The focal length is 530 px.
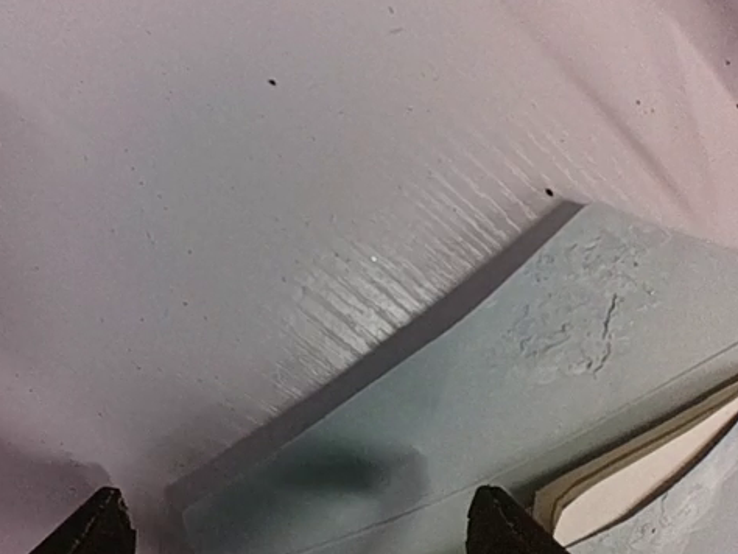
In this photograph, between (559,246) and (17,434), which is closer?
(17,434)

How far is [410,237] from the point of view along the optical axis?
11.5 cm

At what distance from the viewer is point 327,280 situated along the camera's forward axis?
0.11 metres

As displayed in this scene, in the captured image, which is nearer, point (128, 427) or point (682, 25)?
point (128, 427)

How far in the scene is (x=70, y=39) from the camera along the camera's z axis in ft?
0.29

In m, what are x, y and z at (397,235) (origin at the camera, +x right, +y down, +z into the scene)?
(0.006, -0.009, 0.114)

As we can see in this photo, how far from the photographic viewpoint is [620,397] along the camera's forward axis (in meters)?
0.14

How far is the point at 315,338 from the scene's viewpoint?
10.8 cm

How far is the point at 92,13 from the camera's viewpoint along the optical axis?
0.09 m

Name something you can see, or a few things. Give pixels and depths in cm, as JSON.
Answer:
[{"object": "letter", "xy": [646, 466], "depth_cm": 13.2}, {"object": "white table", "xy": [133, 115], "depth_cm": 9.4}, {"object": "envelope", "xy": [506, 380], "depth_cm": 12.4}]

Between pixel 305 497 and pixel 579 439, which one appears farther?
pixel 579 439

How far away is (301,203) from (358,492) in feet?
0.21

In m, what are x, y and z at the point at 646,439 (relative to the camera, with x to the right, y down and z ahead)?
(0.083, 0.048, 0.138)

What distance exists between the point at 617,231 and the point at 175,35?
0.12 m

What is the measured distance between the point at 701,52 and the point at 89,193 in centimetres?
19.9

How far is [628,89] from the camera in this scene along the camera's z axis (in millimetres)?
140

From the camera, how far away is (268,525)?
105mm

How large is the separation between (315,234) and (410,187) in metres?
0.02
